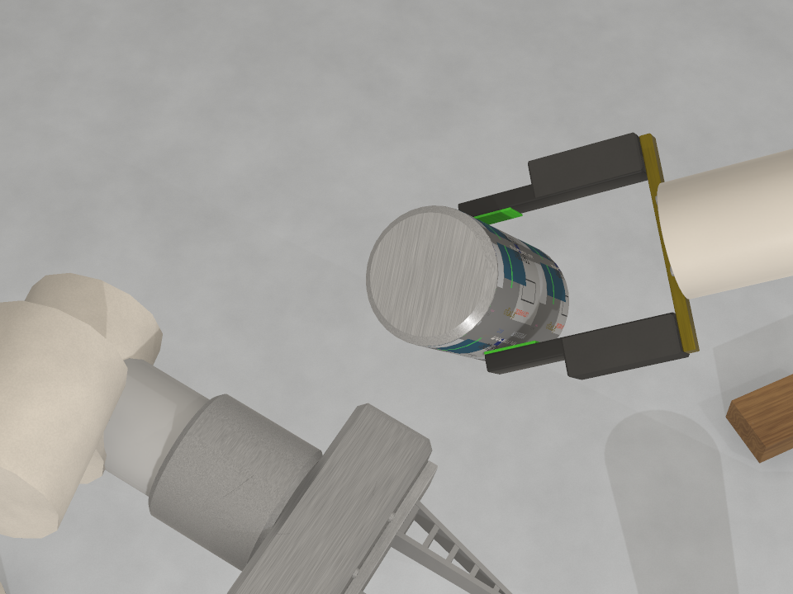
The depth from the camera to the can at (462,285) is 66.1 centimeters.
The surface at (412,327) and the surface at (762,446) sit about 39.8 centimeters from each other.
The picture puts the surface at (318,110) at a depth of 118.2 centimeters.
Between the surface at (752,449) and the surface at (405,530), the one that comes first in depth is the surface at (405,530).
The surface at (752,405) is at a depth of 99.0 centimeters.
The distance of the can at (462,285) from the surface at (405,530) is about 12.5 centimeters.
